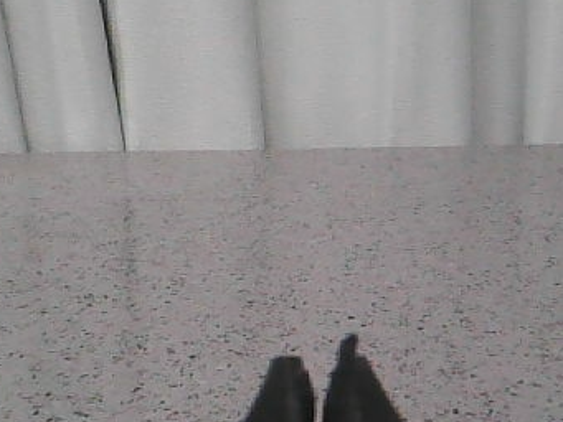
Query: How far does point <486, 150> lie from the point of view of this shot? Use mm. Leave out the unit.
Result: 594
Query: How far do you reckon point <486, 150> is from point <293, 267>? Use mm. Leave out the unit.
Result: 243
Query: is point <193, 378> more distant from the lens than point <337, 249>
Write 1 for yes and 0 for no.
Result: 0
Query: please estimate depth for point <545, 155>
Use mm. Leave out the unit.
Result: 577
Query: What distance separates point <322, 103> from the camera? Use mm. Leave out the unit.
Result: 625
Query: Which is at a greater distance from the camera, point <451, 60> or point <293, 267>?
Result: point <451, 60>
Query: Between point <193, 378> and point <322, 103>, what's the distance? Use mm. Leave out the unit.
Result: 344
